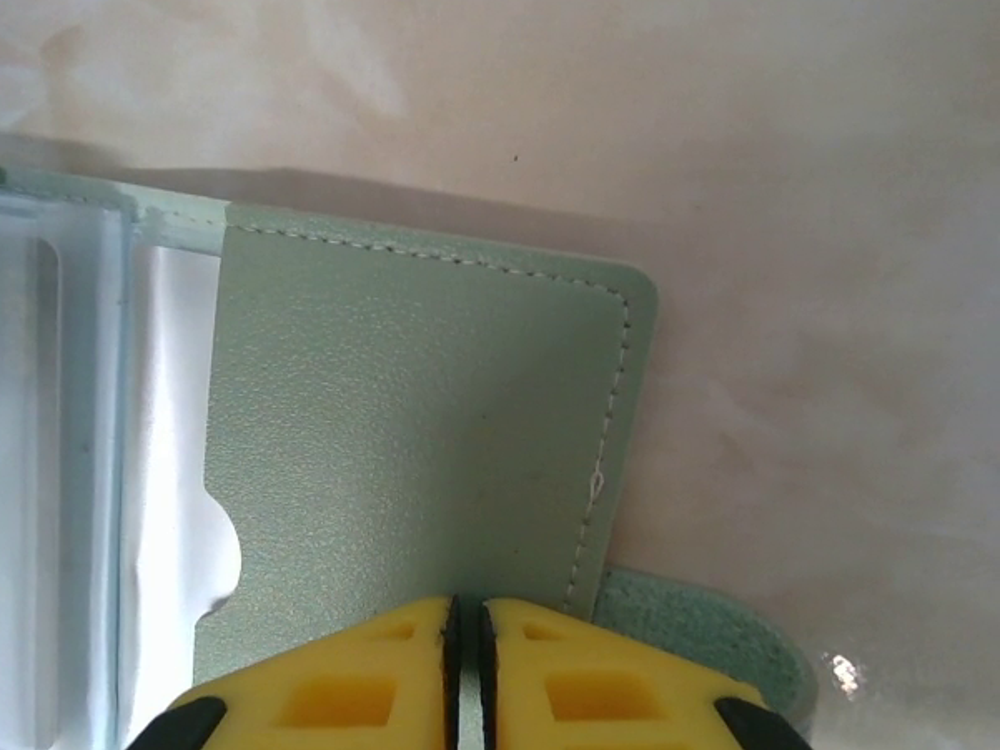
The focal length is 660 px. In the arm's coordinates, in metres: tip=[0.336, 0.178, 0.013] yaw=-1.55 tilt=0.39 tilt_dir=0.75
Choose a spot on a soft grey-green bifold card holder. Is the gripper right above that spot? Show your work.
Soft grey-green bifold card holder: at (425, 391)
Where the gripper would land: (472, 628)
Error right in the picture ≈ -0.006 m
Error up in the picture ≈ 0.035 m
Picture right, in the arm's axes = (cos(yaw), sin(yaw)) = (cos(-1.55), sin(-1.55)) = (0.021, -1.000)
Picture up, in the arm's axes = (-sin(yaw), cos(yaw)) = (1.000, 0.021)
Move = error right × picture right + error up × picture up = -0.006 × (0.021, -1.000) + 0.035 × (1.000, 0.021) = (0.035, 0.007) m
New position = tip + move = (0.336, 0.178) + (0.035, 0.007) = (0.371, 0.185) m
Distance to move = √(0.035² + 0.007²) = 0.036 m
Lined up (within 0.02 m)? 0.036 ≥ 0.02, so no
